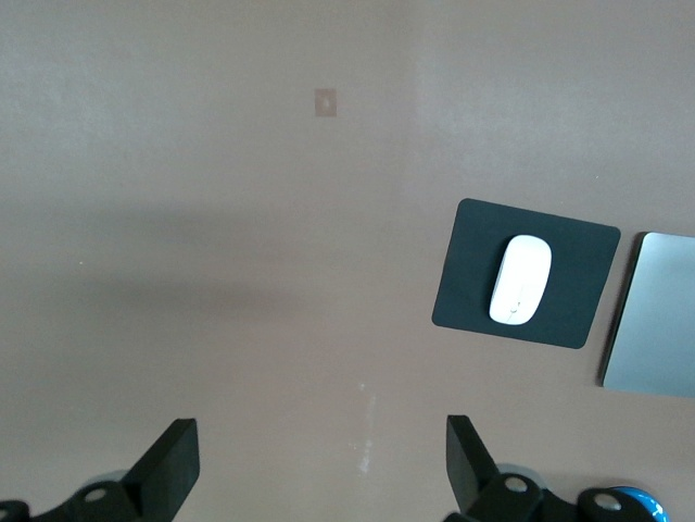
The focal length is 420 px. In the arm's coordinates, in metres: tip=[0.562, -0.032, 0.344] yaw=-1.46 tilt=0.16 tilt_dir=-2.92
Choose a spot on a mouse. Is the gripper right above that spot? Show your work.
Mouse: pixel (525, 269)
Spot straight below the gripper: (337, 246)
Error right in the picture ≈ 0.222 m
Error up in the picture ≈ -0.028 m
Picture right, in the arm's axes = (cos(yaw), sin(yaw)) = (cos(-1.46), sin(-1.46)) = (0.111, -0.994)
Picture up, in the arm's axes = (-sin(yaw), cos(yaw)) = (0.994, 0.111)
Move = error right × picture right + error up × picture up = 0.222 × (0.111, -0.994) + (-0.028) × (0.994, 0.111) = (-0.003, -0.224) m
Goal = tip + move = (0.562, -0.032) + (-0.003, -0.224) = (0.559, -0.256) m
Length of the move = √((-0.003)² + (-0.224)²) = 0.224 m
Lined up (within 0.02 m)? 0.224 ≥ 0.02, so no
